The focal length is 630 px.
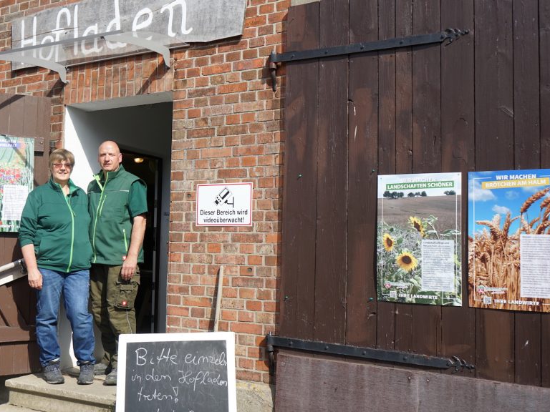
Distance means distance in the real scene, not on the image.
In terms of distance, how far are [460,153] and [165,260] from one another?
4179 millimetres

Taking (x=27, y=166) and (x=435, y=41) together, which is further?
(x=27, y=166)

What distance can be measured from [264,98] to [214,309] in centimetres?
159

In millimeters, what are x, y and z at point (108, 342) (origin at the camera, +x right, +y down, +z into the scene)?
(-1340, 1099, 5009)

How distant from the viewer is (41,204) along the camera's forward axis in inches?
190

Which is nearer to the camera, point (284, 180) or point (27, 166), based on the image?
point (284, 180)

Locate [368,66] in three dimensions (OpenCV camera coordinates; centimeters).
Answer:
(61, -92, 417)

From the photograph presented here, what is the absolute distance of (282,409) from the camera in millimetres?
4198

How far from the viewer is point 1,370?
508cm

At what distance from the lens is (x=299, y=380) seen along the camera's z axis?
4.18 meters

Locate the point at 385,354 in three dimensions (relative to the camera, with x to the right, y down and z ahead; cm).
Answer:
(69, 92, 394)

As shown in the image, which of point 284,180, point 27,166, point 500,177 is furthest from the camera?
point 27,166

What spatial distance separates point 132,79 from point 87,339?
2.13 m

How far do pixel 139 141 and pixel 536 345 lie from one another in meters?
4.45

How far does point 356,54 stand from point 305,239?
1.28 metres

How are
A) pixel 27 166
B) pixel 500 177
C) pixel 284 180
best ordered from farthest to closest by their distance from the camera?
pixel 27 166 → pixel 284 180 → pixel 500 177

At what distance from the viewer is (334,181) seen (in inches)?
165

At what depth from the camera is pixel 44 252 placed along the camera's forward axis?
4778 millimetres

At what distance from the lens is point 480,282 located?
12.2 feet

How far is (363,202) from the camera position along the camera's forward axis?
4.10m

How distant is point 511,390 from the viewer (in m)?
3.58

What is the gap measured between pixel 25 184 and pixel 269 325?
2488 mm

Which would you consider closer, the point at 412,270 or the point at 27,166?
the point at 412,270
